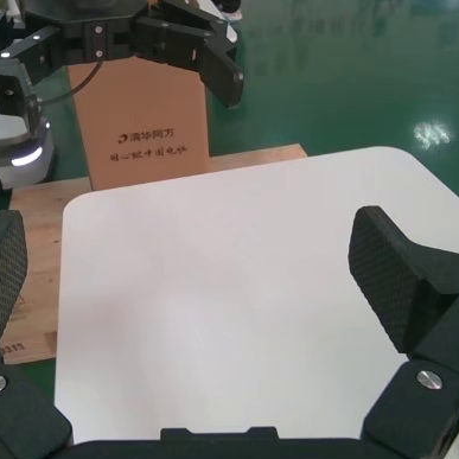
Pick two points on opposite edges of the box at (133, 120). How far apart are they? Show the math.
Physical size ≈ 37.4 cm
Endpoints: (81, 129), (205, 109)
Size in pixels = sqrt((205 - 81)^2 + (129 - 109)^2) = 126 px
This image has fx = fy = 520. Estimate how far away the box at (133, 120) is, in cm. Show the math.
Distance from the camera = focal length * physical size / size in pixels = 520 * 37.4 / 126 = 154.3 cm
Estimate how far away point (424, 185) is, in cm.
77.3
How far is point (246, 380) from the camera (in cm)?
52.4
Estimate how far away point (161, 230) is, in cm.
73.0
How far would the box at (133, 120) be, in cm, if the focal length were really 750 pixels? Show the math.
Distance from the camera = focal length * physical size / size in pixels = 750 * 37.4 / 126 = 222.6 cm
